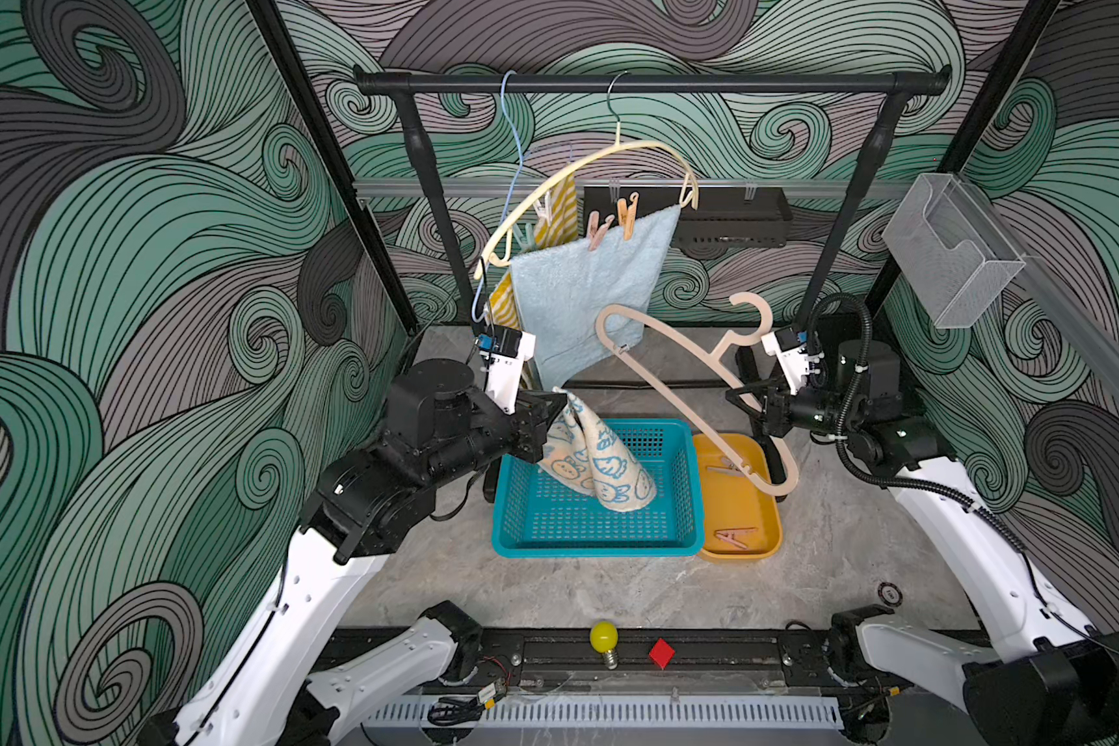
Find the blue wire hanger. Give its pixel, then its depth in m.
(476, 298), 0.561 m
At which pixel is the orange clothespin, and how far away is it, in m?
(626, 215), 0.670 m
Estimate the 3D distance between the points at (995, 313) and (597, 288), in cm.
71.1
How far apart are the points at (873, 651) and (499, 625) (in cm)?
55.9
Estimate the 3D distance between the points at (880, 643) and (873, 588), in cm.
25.0
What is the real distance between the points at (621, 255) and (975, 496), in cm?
52.3
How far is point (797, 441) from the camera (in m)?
1.016
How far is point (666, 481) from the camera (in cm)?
95.9
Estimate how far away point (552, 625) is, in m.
0.788
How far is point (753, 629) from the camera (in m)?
0.787
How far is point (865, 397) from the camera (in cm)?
56.1
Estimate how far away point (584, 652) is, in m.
0.758
